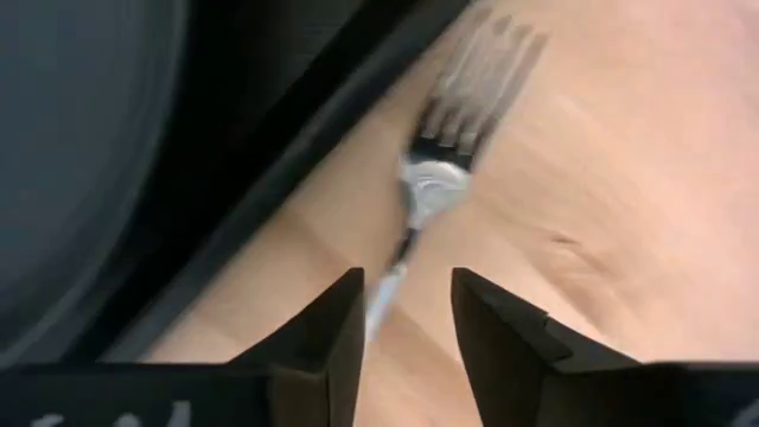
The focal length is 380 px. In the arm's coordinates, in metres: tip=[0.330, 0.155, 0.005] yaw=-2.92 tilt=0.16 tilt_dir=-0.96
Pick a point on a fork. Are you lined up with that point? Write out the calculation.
Fork: pixel (441, 154)
Spot straight below the gripper: (412, 271)
Gap right in the picture ≈ 0.007 m
Gap up in the picture ≈ 0.035 m
Picture right, in the arm's axes = (cos(yaw), sin(yaw)) = (cos(-2.92), sin(-2.92)) = (-0.976, -0.220)
Picture up, in the arm's axes = (-sin(yaw), cos(yaw)) = (0.220, -0.976)
Move = gap right × picture right + gap up × picture up = 0.007 × (-0.976, -0.220) + 0.035 × (0.220, -0.976) = (0.001, -0.036) m
New position = tip + move = (0.330, 0.155) + (0.001, -0.036) = (0.331, 0.119) m
Length of the move = √(0.001² + (-0.036)²) = 0.036 m
Lined up (within 0.02 m)? 0.036 ≥ 0.02, so no
